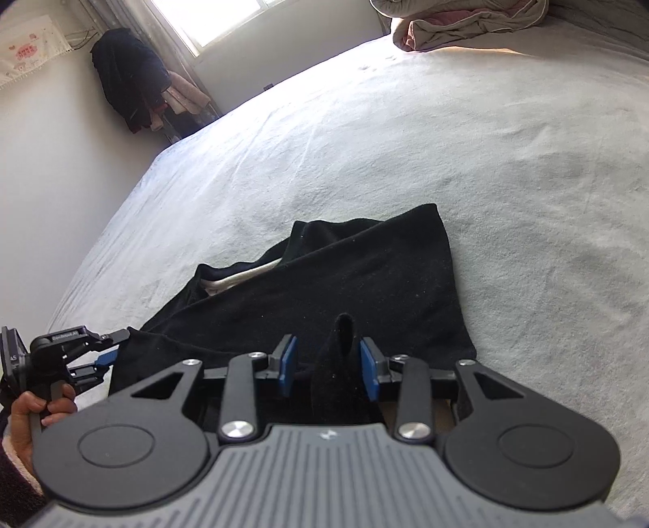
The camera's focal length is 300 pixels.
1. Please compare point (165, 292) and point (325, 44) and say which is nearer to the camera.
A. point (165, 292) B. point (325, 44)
A
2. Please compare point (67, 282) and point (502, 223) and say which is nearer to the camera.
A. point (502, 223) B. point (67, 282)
A
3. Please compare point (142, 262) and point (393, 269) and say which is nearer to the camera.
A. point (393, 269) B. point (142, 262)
A
